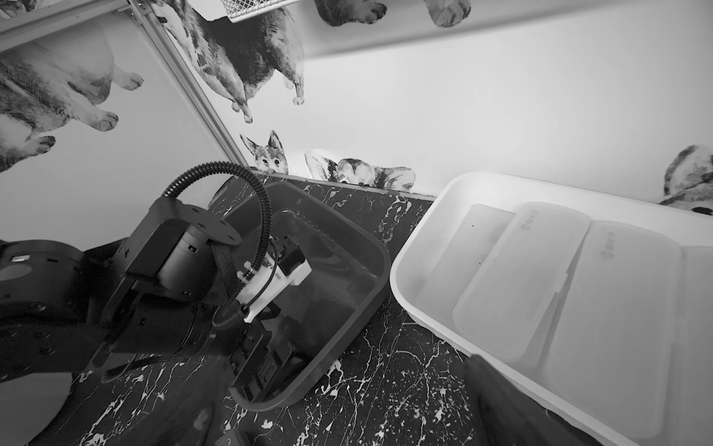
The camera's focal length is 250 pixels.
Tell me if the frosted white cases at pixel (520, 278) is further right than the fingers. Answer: yes
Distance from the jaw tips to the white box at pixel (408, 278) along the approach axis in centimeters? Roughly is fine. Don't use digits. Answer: twenty centimetres
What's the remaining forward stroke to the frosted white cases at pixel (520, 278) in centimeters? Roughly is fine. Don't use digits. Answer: eighteen centimetres
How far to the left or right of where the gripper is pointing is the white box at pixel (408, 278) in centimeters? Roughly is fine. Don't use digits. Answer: right eight centimetres
